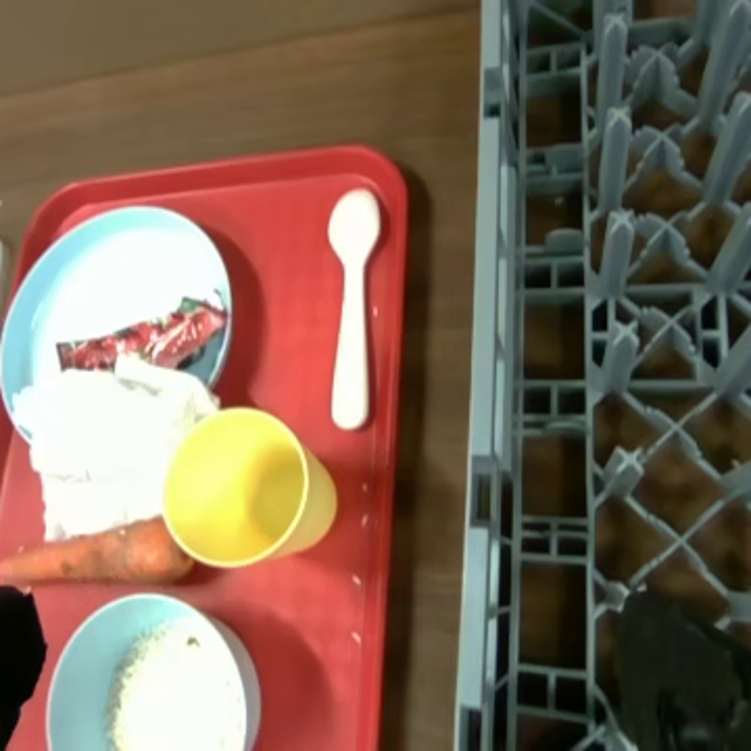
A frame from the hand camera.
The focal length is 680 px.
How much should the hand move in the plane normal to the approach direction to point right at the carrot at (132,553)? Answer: left 110 mm / down 182 mm
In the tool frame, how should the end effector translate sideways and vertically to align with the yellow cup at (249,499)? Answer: left 44 mm / down 158 mm
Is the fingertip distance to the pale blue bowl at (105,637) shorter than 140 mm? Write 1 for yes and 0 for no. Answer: 0
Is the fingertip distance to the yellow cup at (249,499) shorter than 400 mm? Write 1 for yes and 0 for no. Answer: 1
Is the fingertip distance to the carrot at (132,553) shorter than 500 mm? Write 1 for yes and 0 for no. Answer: 1
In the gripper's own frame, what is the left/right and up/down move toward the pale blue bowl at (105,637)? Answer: left 126 mm / down 226 mm
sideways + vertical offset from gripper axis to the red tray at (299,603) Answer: left 15 mm / down 205 mm
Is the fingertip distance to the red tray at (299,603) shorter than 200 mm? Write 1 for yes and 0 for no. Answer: 0
